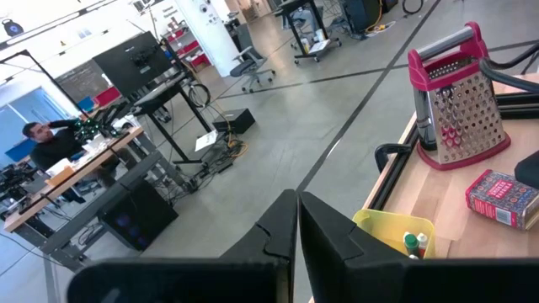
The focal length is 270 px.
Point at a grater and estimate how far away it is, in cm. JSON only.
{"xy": [463, 135], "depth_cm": 50.7}
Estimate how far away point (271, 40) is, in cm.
596.5
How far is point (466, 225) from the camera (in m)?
0.442
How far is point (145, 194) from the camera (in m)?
2.508
